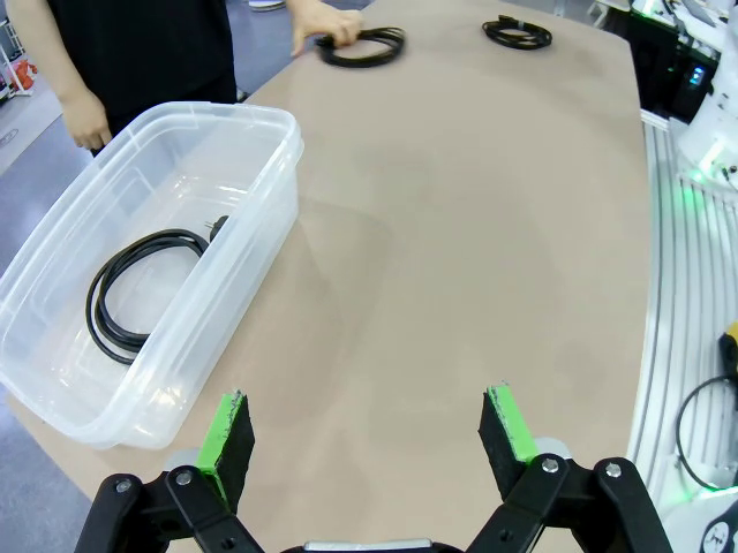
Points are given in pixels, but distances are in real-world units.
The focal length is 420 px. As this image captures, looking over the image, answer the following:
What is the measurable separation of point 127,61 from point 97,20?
0.370 ft

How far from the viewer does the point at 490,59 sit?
64.2cm

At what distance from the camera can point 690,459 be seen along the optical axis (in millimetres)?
398

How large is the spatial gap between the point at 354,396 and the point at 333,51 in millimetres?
607

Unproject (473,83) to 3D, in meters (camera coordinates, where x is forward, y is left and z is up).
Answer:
(0.593, -0.167, 0.316)

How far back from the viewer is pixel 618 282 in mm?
385

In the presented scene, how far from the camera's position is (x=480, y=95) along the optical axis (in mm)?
574

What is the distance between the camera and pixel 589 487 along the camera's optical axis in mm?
86

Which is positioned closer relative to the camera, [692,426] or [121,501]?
[121,501]

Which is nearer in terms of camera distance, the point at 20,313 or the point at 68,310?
the point at 20,313

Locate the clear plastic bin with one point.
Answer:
(260, 220)

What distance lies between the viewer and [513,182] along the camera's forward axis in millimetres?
466

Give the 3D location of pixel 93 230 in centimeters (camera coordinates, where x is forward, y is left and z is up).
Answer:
(37.3, 28.8, 5.6)

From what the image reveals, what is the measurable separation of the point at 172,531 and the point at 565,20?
3.661 feet

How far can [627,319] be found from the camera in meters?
0.362

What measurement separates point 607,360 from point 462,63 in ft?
1.752

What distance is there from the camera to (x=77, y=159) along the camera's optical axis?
206.0 cm
